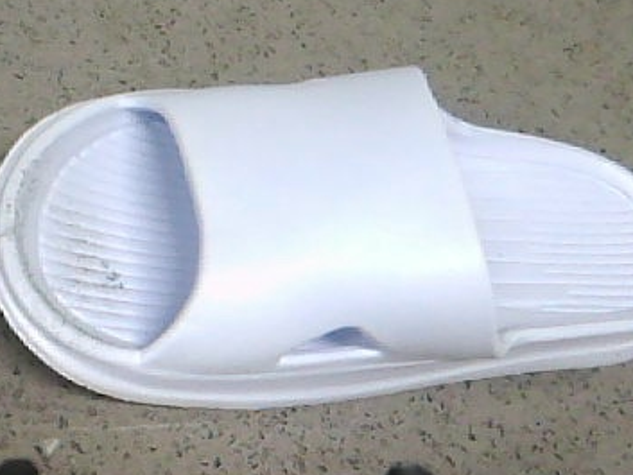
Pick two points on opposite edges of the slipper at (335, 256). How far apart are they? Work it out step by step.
Real size ≈ 9.2 cm
Edge pixels: (320, 81), (348, 397)
Size in the image = √((348 - 320)² + (397 - 81)²) = 317 px
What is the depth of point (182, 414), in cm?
24.5
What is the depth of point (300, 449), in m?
0.254
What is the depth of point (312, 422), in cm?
26.0
